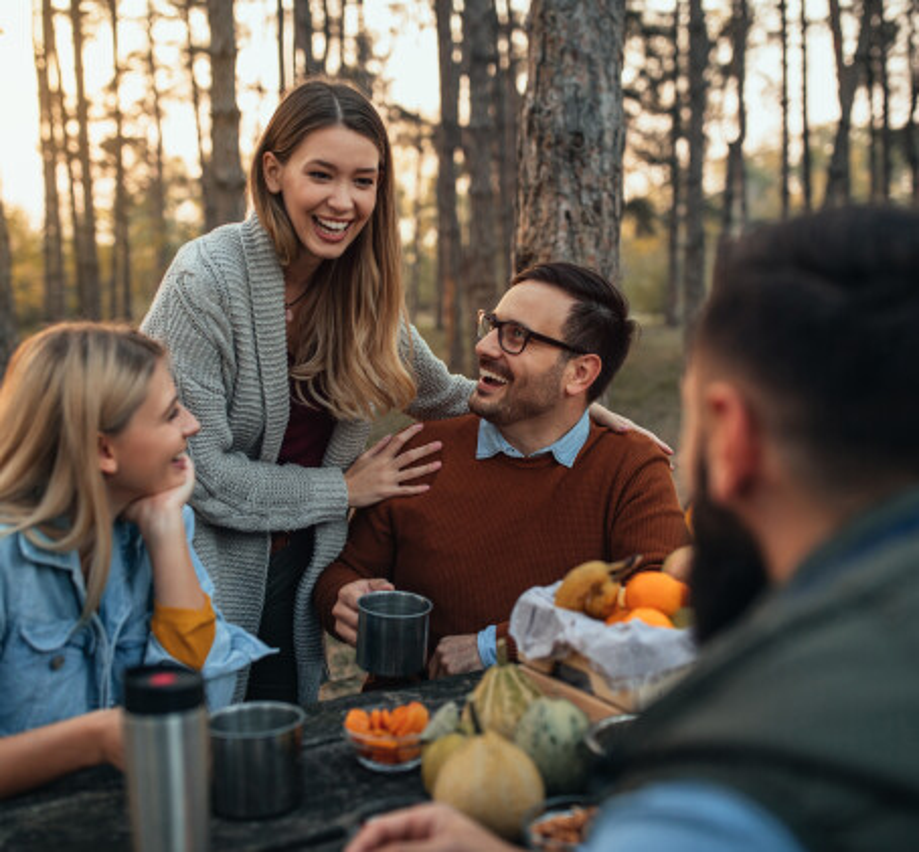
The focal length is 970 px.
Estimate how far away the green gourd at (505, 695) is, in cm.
183.4
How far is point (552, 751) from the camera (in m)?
1.765
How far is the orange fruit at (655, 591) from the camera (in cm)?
215.6
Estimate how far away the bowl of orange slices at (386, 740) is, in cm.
191.1
